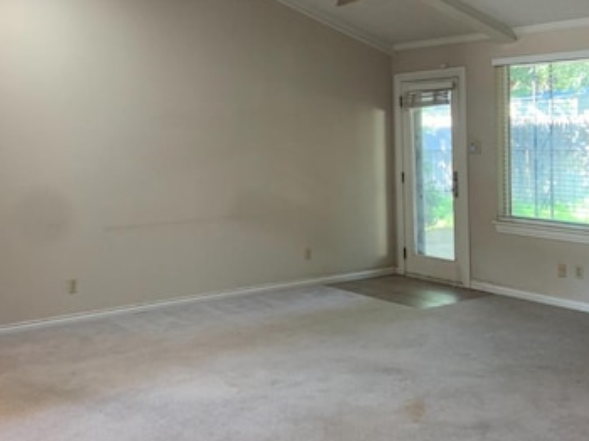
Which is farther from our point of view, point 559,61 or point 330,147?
point 330,147

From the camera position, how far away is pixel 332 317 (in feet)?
20.0

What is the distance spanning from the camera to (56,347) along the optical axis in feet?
17.5

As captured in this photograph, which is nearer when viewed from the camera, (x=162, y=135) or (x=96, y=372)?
(x=96, y=372)

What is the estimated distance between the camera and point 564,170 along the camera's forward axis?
6315 mm

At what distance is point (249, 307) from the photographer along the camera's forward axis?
6.43 meters

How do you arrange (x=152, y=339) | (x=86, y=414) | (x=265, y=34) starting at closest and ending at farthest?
(x=86, y=414), (x=152, y=339), (x=265, y=34)

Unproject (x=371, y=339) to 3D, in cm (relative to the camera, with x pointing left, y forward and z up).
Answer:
(-54, 547, -83)

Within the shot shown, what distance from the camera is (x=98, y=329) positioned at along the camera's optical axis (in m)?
5.79

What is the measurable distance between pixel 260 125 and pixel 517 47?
7.66ft

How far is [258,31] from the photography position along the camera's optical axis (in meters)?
6.78

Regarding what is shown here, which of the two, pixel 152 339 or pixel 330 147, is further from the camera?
pixel 330 147

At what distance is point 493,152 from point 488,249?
0.89 metres

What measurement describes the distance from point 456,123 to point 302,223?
67.5 inches

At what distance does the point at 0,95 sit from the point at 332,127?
3.15 metres

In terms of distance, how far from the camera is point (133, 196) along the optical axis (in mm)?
6198

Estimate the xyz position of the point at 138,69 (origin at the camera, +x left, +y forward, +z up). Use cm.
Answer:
(129, 613, 124)

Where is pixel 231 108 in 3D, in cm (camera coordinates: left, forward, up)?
(56, 668, 100)

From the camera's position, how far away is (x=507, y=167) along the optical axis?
6.73m

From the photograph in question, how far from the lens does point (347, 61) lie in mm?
7377

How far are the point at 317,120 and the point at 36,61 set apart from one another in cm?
273

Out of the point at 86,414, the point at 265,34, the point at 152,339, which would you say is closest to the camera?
the point at 86,414

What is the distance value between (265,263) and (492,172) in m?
2.20
